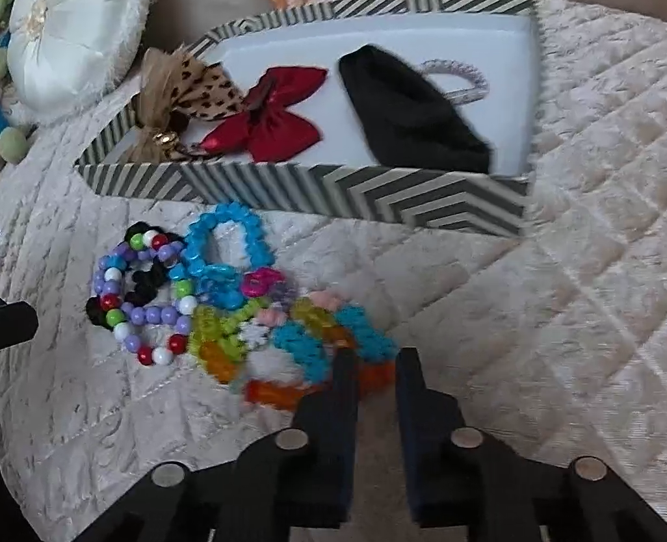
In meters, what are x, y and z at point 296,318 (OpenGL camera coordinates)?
(-0.015, -0.019, -0.160)

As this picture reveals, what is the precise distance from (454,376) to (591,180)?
0.396ft

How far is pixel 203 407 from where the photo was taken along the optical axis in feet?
0.508

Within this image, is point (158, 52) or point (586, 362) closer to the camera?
point (586, 362)

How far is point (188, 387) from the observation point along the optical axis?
0.534 feet

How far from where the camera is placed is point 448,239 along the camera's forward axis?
0.170 meters

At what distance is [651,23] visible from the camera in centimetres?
23.9

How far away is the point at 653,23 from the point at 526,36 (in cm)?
16.6

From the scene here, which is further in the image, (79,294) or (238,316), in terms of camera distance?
(79,294)

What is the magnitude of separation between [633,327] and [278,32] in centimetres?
39.2

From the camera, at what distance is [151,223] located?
0.248 m

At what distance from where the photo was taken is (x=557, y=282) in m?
0.142

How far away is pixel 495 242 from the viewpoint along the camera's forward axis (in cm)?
16.2

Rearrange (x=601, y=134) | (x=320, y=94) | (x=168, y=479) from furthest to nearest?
(x=320, y=94) → (x=601, y=134) → (x=168, y=479)

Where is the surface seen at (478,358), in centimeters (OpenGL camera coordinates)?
(5.2, -3.2, -13.6)

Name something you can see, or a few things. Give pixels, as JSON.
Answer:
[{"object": "blue strand", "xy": [228, 234]}, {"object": "orange strand", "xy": [274, 393]}]

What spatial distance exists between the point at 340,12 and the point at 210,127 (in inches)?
6.36

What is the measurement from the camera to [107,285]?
185mm
